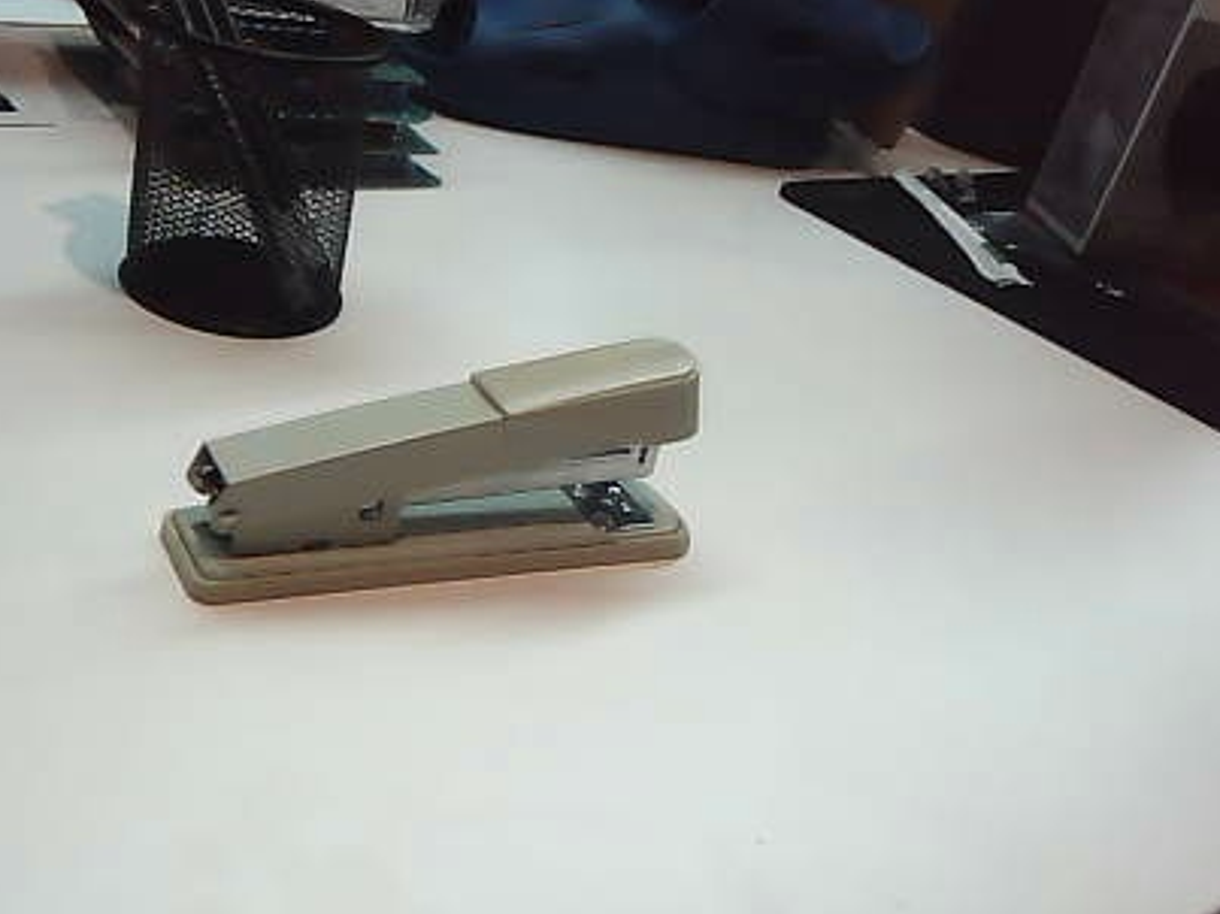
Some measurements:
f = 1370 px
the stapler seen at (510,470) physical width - 52mm.
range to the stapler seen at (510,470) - 379mm.
